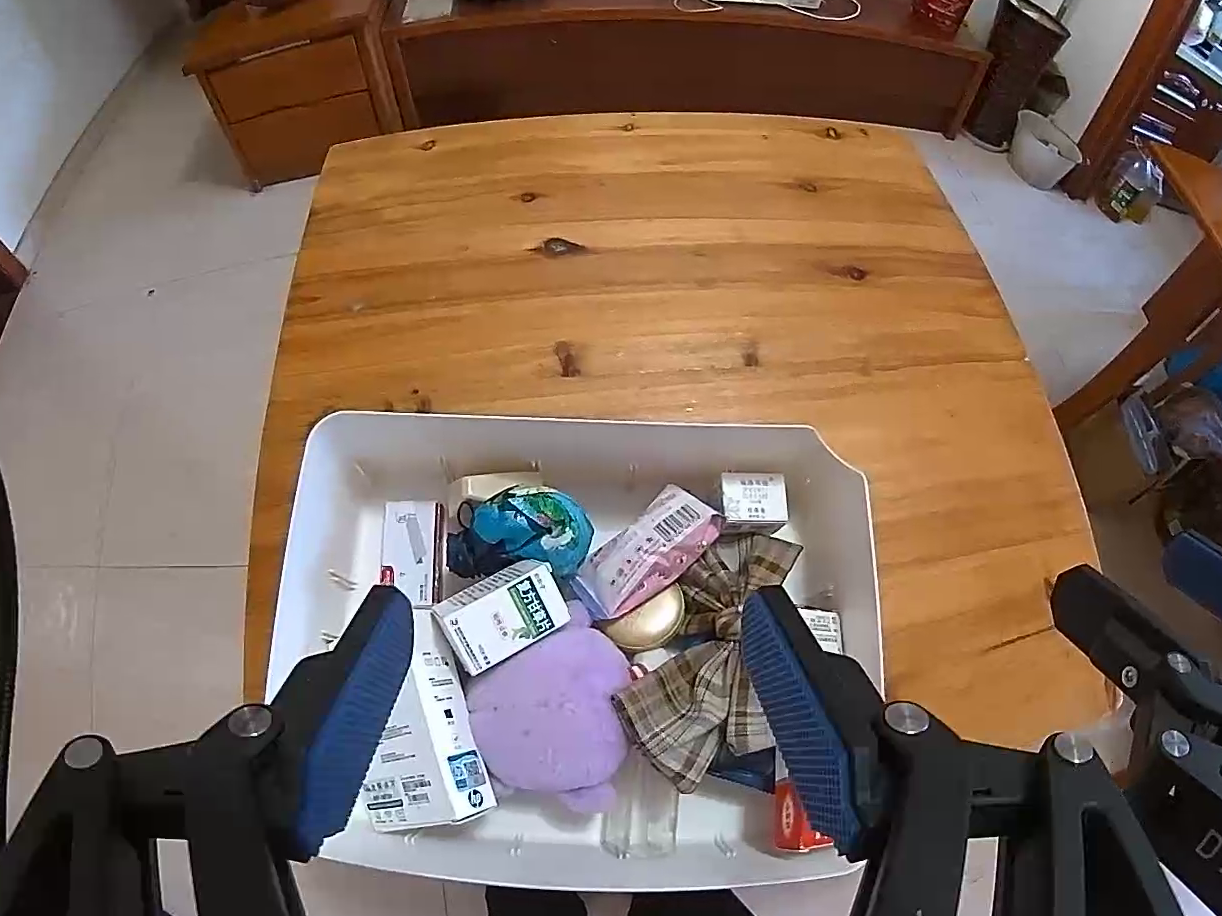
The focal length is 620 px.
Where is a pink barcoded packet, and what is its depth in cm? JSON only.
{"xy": [651, 546], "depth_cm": 32.1}
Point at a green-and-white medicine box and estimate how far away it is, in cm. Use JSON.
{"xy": [505, 617], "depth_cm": 29.0}
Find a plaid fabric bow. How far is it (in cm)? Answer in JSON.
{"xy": [710, 669], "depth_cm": 29.6}
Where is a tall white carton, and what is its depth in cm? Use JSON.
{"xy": [423, 733], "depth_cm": 26.4}
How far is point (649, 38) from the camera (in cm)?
123.8
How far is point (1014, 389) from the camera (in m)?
0.410
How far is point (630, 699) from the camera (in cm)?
27.7
